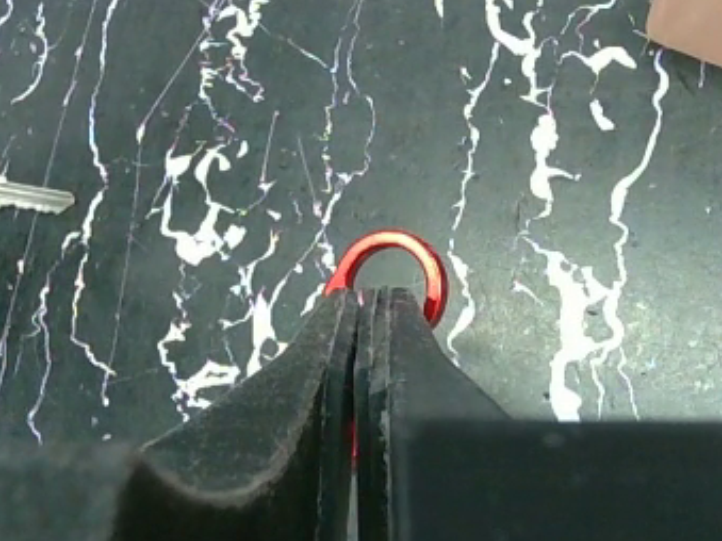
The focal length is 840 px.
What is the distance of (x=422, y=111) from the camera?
28.2cm

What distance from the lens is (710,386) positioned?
0.824ft

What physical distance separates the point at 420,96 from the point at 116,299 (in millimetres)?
125

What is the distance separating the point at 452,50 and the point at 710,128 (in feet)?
0.29

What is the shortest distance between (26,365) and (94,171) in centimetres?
7.1

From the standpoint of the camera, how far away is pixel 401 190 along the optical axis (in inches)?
11.01

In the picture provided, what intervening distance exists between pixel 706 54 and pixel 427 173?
0.324 ft

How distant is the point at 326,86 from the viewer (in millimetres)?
291

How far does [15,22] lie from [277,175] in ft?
0.41

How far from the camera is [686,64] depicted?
0.27 m

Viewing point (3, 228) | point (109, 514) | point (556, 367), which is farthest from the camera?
point (3, 228)

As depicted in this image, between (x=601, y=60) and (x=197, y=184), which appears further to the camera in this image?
(x=197, y=184)

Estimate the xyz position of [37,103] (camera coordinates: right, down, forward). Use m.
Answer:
(-0.120, -0.062, 0.313)

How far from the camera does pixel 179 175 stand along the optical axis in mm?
297

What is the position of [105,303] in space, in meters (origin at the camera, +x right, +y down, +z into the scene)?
(-0.088, 0.011, 0.295)

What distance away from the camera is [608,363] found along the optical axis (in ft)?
0.85

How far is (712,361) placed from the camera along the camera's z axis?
252 mm

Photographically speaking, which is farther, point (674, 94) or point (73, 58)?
point (73, 58)

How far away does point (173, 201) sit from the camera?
29.5cm

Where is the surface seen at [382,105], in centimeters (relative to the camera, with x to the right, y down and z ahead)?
(0.7, -5.7, 28.6)

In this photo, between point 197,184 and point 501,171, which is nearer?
point 501,171

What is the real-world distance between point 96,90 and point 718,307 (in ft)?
0.75

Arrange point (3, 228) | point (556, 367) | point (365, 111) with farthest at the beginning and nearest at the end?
1. point (3, 228)
2. point (365, 111)
3. point (556, 367)
